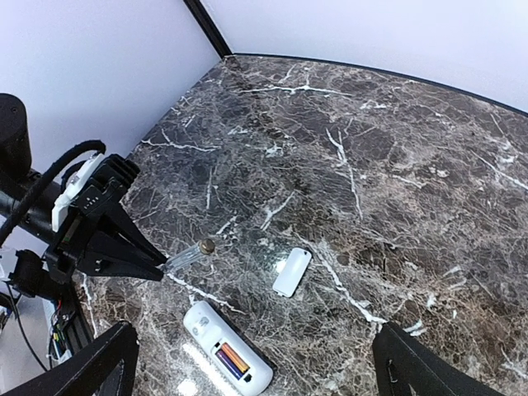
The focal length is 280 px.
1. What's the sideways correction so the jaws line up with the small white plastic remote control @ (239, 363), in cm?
left by 1.9cm
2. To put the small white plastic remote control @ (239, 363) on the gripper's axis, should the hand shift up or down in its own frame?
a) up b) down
b
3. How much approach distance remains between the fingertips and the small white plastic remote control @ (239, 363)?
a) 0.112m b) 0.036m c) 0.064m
a
